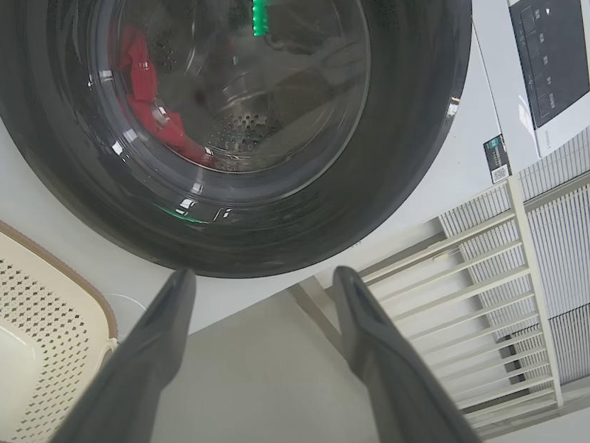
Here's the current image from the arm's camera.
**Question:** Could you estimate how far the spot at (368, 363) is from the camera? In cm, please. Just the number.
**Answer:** 7.4

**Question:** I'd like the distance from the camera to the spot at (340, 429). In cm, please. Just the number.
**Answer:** 136.5

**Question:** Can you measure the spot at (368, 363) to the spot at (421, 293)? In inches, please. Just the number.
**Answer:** 79.1

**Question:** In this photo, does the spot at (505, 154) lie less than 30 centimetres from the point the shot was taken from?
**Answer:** no

